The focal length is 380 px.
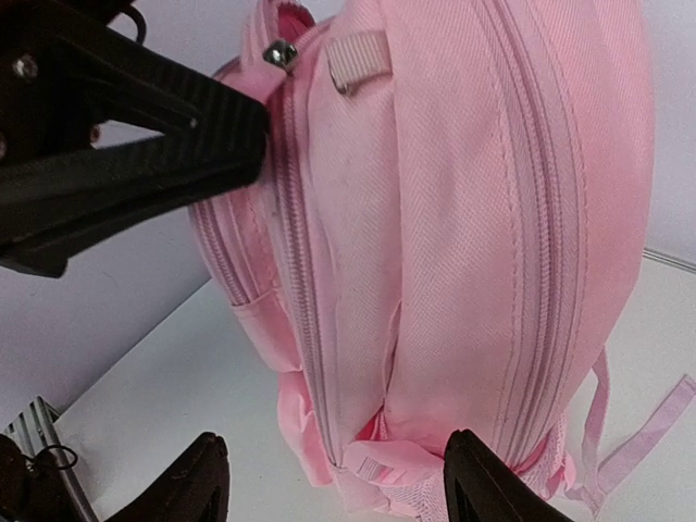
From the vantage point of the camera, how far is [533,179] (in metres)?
0.079

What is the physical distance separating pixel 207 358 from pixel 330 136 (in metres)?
0.465

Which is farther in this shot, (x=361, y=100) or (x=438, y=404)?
(x=438, y=404)

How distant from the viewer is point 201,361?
477 millimetres

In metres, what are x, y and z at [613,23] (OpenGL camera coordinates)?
(0.075, 0.066, -0.069)

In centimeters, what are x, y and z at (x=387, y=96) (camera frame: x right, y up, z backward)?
(1.0, 3.6, -7.7)

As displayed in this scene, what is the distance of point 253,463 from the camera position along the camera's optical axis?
35.1 cm

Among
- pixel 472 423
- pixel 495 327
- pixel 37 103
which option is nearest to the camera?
pixel 37 103

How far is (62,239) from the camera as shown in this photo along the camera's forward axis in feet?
0.243

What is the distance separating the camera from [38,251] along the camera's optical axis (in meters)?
0.074

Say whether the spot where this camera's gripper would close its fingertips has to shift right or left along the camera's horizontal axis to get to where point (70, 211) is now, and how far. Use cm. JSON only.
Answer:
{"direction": "left", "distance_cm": 6.0}

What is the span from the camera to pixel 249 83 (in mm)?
91

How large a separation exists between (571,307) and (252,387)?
40.5 centimetres

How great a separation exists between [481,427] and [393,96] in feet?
0.365

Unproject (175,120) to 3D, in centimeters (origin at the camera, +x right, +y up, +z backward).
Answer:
(-4.0, 3.4, -8.1)

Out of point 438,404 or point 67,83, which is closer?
point 67,83

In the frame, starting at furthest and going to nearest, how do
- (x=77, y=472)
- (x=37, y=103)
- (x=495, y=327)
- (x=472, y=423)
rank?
(x=77, y=472) > (x=472, y=423) > (x=495, y=327) > (x=37, y=103)

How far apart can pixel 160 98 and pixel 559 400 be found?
0.509ft

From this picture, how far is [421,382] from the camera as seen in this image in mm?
109

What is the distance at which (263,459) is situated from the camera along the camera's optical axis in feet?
1.163

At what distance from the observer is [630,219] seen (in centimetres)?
8.5

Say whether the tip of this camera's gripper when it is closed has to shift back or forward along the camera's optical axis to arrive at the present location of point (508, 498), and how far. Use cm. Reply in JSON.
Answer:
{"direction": "back", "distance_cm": 3.6}

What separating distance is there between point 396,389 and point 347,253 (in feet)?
0.166

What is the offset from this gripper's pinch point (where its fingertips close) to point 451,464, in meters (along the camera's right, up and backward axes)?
(0.025, 0.001, 0.013)

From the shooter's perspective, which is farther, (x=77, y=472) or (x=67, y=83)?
(x=77, y=472)

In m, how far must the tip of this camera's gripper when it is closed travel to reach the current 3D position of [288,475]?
0.298

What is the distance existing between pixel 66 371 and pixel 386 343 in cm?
58.4
